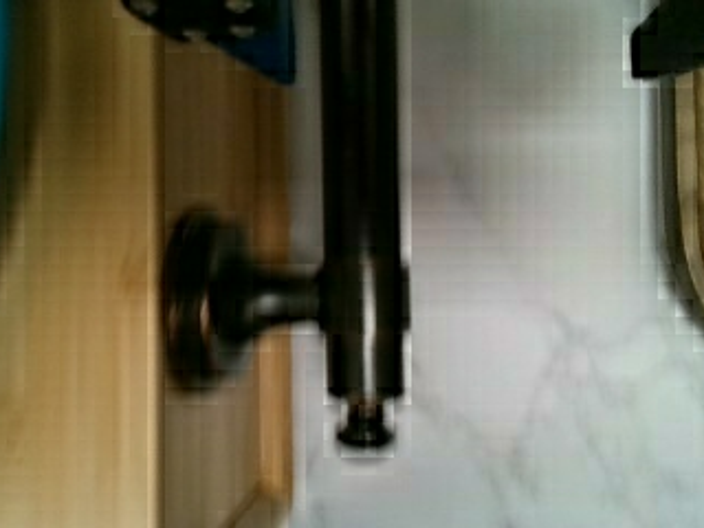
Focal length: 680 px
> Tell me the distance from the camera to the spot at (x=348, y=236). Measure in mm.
180 mm
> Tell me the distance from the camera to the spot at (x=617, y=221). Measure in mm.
256 mm
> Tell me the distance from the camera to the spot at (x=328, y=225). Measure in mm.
184 mm
